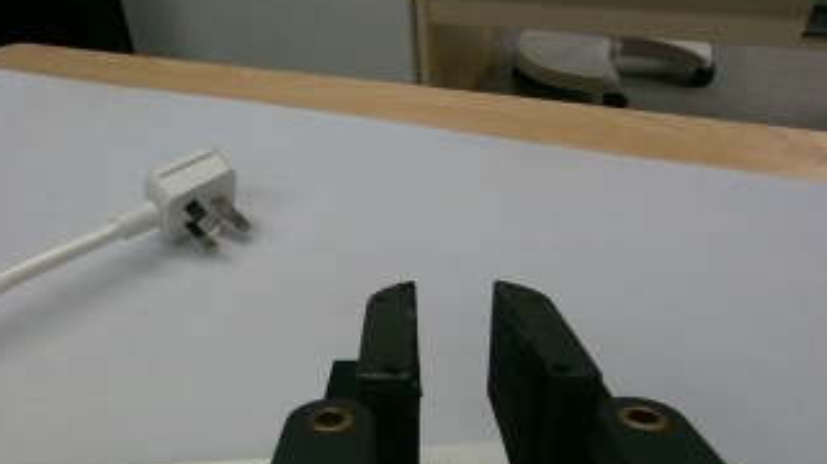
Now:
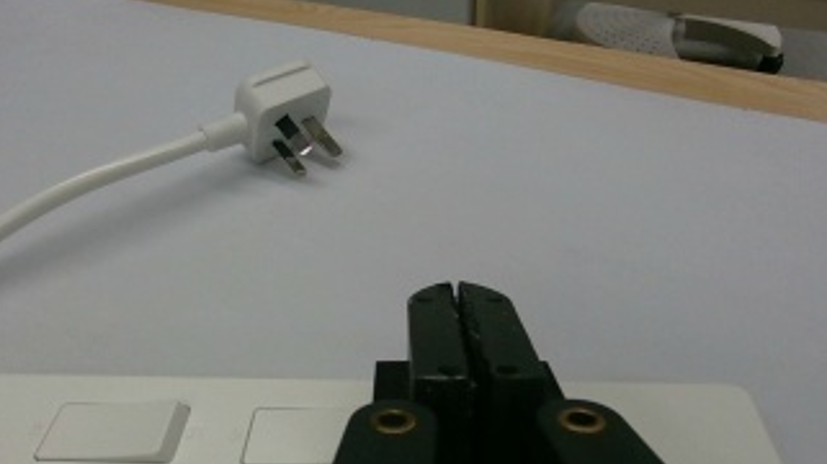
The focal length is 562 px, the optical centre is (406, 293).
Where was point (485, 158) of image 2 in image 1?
[385, 222]
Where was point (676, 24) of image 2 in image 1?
[612, 43]
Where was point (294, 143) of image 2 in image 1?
[204, 223]
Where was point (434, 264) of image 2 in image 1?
[331, 332]
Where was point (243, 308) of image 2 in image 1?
[155, 389]
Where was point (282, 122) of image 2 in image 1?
[190, 206]
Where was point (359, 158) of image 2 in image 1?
[270, 230]
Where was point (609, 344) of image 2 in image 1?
[482, 397]
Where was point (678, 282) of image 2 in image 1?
hidden
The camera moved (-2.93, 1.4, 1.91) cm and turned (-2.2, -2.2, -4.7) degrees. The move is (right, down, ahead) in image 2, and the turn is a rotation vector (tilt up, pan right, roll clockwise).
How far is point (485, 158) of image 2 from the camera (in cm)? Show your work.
In image 1: (385, 222)
Lens distortion: small
Corrected for the turn = (385, 222) rotated by (2.2, 2.2, 4.7) degrees = (413, 199)
Shift in x = 413 − 485 = -72 px
Pixels from centre = 413 − 406 = 7 px
Depth = (focal length × move right − pixels from centre × move ahead) / shift = (562 × (-2.93) − 7 × 1.91) / (-72) = (-1646.66 − 13.37) / (-72) = -1660.03 / (-72) = 23.1 cm
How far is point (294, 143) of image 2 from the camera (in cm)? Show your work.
In image 1: (204, 223)
Lens distortion: small
Corrected for the turn = (204, 223) rotated by (2.2, 2.2, 4.7) degrees = (234, 187)
Shift in x = 234 − 294 = -60 px
Pixels from centre = 234 − 406 = -172 px
Depth = (focal length × move right − pixels from centre × move ahead) / shift = (562 × (-2.93) − (-172) × 1.91) / (-60) = (-1646.66 − (-328.52)) / (-60) = -1318.14 / (-60) = 22.0 cm
